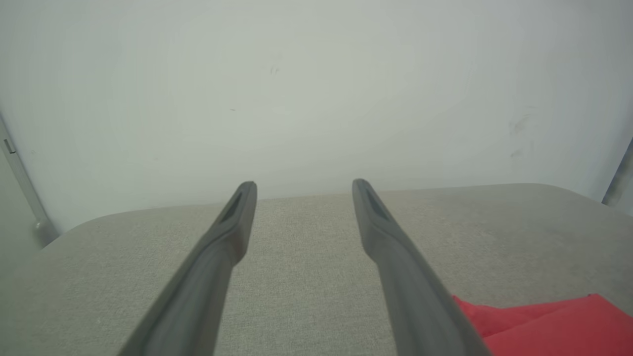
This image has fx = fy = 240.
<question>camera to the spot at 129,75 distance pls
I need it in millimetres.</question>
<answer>It's about 562 mm away.</answer>
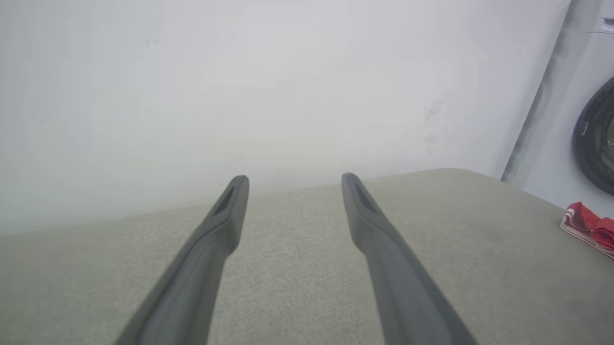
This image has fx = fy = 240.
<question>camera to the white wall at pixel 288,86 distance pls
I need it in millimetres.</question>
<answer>It's about 547 mm away.</answer>
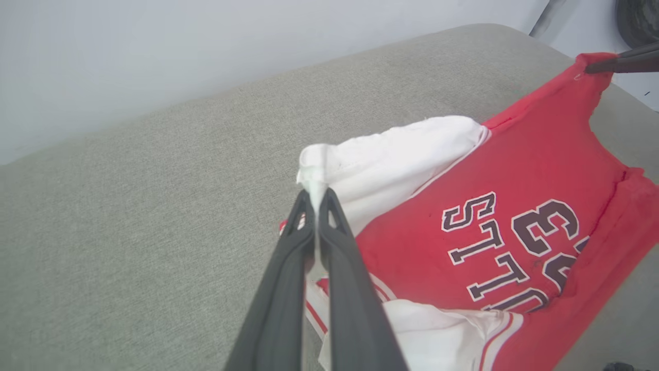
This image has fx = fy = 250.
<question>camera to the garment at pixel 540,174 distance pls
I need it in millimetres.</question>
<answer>It's about 292 mm away.</answer>
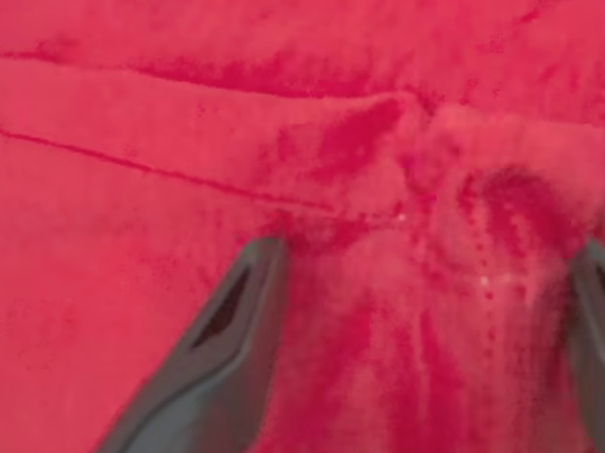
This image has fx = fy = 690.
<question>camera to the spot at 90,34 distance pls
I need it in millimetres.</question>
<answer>It's about 129 mm away.</answer>
